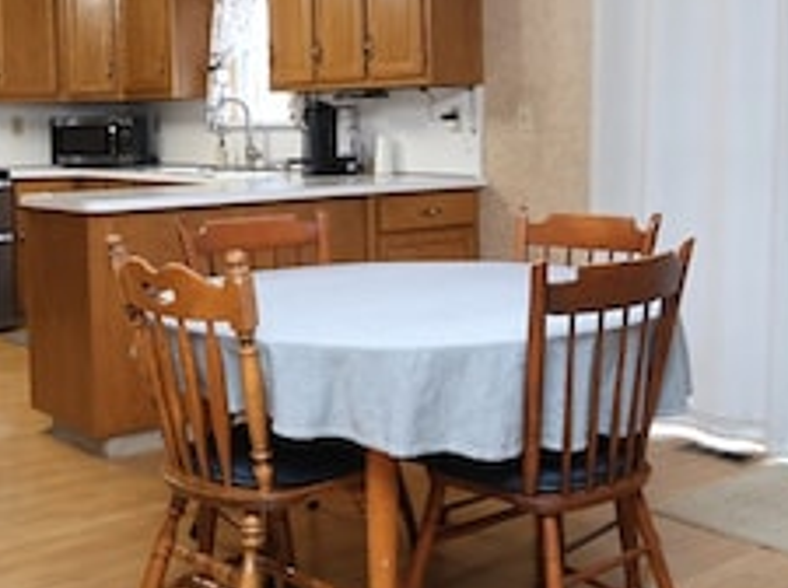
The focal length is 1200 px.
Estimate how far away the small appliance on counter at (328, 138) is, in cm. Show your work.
Endpoints: (330, 101), (330, 175)
True size ≈ 33.8 cm
Size in pixels = 175 - 101 = 74 px
Distance from the camera = focal length × true size / size in pixels = 1200 × 33.8 / 74 = 548.1 cm
